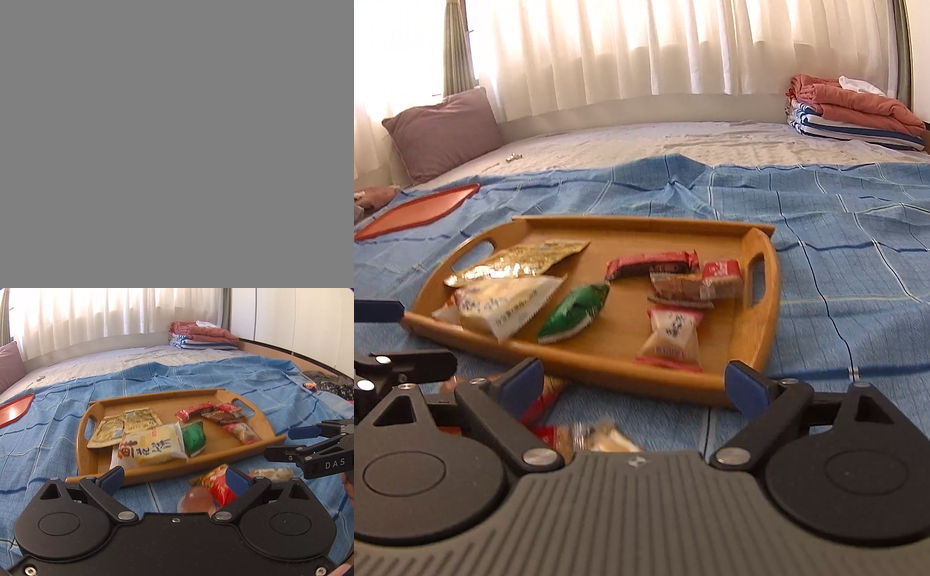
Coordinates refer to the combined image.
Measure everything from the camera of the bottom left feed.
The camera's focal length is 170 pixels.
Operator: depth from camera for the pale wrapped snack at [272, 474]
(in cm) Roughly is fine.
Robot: Around 21 cm.
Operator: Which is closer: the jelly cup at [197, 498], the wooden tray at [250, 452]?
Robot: The jelly cup.
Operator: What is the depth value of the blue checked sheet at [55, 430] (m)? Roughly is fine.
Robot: Around 0.30 m.
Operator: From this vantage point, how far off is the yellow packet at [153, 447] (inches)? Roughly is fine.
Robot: Around 9 in.
